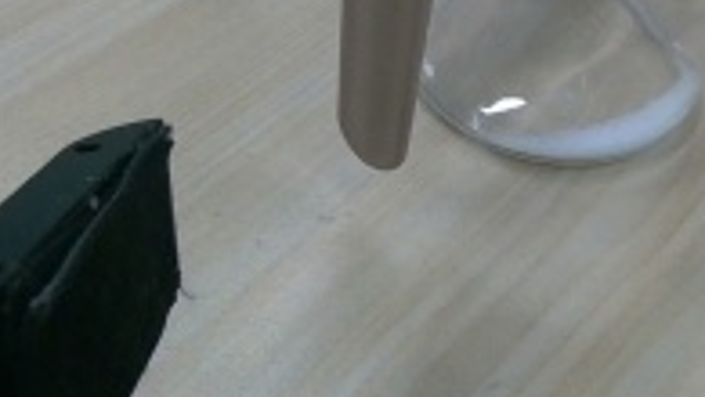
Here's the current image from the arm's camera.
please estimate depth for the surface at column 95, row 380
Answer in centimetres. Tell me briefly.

About 8.0 cm.

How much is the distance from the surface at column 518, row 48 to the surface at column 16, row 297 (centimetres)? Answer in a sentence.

That's roughly 12.2 cm.

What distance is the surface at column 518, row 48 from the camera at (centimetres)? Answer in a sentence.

The depth is 16.4 cm.

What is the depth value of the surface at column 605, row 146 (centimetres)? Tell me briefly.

About 18.5 cm from the camera.

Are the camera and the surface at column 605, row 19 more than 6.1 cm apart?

Yes

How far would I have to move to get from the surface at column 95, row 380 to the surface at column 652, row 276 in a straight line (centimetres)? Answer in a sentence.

It comes to 13.0 cm.

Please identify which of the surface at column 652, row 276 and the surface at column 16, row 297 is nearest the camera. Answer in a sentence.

I'd say the surface at column 16, row 297.

